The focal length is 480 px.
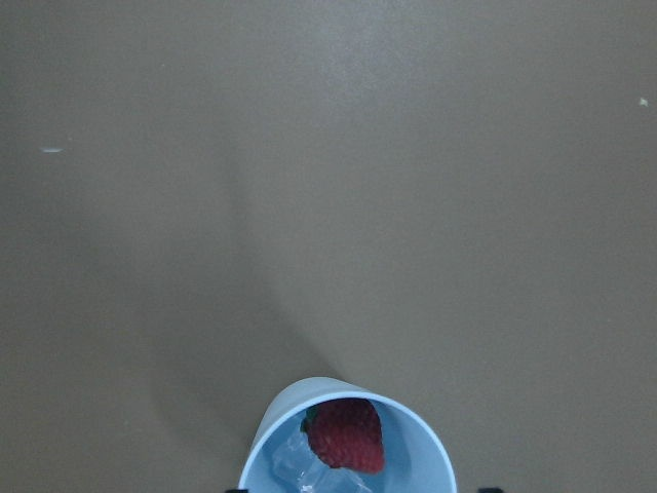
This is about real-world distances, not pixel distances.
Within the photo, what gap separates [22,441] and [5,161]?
0.432ft

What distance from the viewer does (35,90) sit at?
233mm

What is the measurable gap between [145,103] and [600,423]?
30.0 centimetres

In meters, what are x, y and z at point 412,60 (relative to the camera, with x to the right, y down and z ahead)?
(0.046, -0.105, 0.266)

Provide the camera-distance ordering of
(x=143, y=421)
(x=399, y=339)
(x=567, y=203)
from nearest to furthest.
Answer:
(x=143, y=421)
(x=399, y=339)
(x=567, y=203)

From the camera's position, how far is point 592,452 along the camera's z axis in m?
0.265

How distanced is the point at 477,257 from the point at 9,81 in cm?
25.5

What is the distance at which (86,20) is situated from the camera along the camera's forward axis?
0.786ft

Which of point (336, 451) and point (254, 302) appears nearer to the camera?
point (336, 451)

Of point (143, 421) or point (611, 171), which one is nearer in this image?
point (143, 421)

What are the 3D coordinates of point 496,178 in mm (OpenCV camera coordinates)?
(94, -40, 269)

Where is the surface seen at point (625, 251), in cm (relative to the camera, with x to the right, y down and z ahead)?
(17.3, 0.1, 27.9)

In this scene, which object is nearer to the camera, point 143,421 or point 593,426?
point 143,421

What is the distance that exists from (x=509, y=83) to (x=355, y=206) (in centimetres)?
11.7

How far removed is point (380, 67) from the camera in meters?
0.263

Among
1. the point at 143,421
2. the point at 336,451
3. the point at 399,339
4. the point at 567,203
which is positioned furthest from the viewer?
the point at 567,203

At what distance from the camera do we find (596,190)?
10.97 inches

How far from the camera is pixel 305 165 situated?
0.825 feet

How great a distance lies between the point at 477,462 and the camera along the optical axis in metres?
0.254

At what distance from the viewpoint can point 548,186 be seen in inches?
10.78

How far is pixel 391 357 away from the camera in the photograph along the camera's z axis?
0.824ft

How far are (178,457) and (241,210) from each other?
125 mm

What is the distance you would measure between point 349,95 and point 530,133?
10.7 cm
